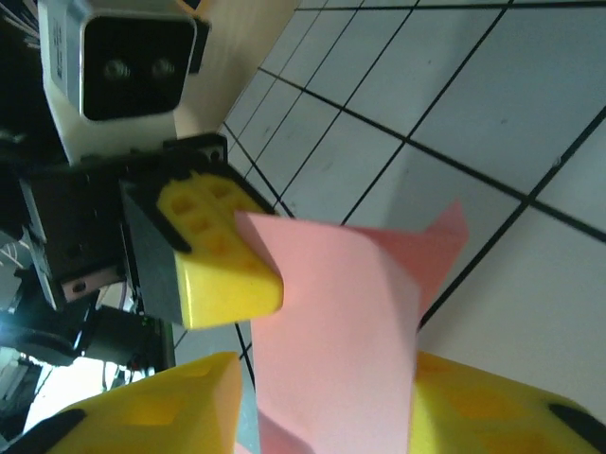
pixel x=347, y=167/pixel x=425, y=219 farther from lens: Pixel x=347, y=167
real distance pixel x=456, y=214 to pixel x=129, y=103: 15.9 centimetres
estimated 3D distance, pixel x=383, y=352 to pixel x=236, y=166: 40.6 centimetres
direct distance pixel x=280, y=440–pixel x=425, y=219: 13.6 centimetres
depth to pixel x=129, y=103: 14.0 centimetres
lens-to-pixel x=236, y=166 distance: 47.6 centimetres
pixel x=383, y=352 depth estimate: 10.1 centimetres
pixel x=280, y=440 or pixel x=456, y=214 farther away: Pixel x=456, y=214
